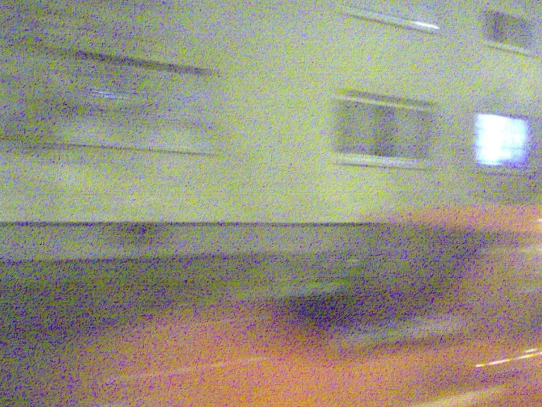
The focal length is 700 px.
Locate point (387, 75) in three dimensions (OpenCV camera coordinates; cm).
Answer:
(237, -248, 1391)

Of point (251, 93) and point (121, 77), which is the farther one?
point (251, 93)

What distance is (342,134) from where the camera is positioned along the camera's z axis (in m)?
14.0

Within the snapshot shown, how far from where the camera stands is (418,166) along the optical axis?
1427 cm

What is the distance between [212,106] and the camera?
12473mm

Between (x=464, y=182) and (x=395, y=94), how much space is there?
249cm

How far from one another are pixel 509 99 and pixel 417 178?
323cm

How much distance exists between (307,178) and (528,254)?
10.6m

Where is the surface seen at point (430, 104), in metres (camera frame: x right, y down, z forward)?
(3.41, -2.04, 14.63)

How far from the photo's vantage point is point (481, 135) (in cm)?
1510

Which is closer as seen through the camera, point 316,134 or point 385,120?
point 316,134

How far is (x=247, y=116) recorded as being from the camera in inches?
494

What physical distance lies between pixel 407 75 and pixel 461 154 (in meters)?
2.12

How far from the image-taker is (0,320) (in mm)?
7047

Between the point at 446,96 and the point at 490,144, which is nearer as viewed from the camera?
the point at 490,144

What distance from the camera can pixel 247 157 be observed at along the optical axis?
41.3ft

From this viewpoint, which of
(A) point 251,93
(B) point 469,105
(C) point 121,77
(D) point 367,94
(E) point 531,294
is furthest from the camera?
(B) point 469,105

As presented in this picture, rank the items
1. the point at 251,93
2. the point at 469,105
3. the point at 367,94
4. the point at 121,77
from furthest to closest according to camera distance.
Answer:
the point at 469,105 > the point at 367,94 > the point at 251,93 > the point at 121,77

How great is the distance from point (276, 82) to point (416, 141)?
12.4 feet

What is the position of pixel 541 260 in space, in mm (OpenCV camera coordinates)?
(1063, 215, 2617)

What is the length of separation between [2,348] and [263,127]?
705 cm

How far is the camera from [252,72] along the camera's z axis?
12575 millimetres

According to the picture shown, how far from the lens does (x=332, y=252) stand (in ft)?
11.5
